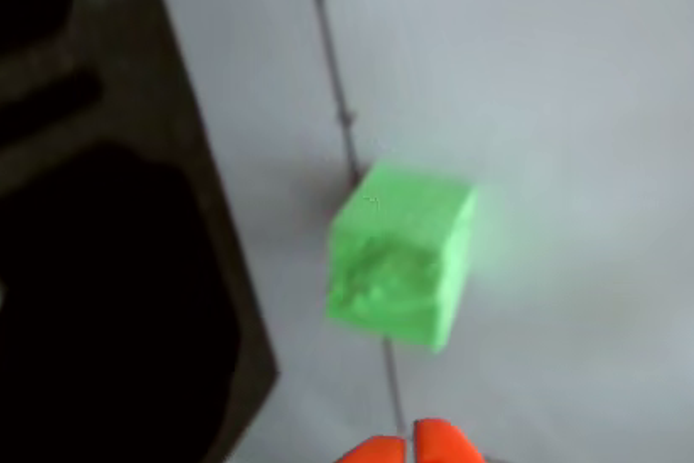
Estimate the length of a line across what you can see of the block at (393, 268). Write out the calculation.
Actual size ≈ 4.1 cm
Edge pixels: (376, 334), (420, 171)
Size in the image = √((420 − 376)² + (334 − 171)²) = 169 px
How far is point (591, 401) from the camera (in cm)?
17.0
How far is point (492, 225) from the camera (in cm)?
14.8
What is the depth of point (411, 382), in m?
0.190
